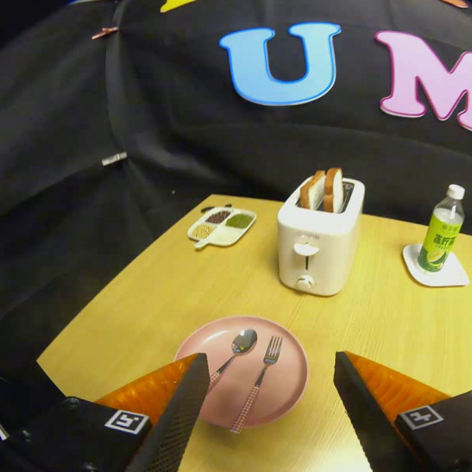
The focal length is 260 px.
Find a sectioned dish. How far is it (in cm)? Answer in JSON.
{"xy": [221, 226], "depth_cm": 68.0}
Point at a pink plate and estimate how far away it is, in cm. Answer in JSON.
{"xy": [289, 373], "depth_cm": 33.5}
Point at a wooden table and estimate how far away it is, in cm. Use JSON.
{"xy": [431, 342], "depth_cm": 35.1}
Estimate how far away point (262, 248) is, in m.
0.606
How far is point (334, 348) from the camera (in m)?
0.374
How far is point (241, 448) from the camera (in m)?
0.244
